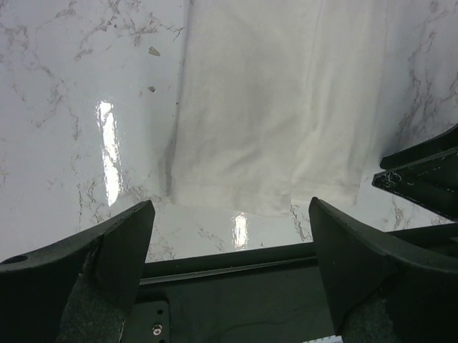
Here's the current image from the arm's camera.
Right now, the marble at 91,68 is eight inches from the gripper tips.
The horizontal offset in the image from the tool tip to the white cloth at 280,85 is two inches to the right.
The axial distance from the jaws to the white cloth at 280,85 is seven inches.
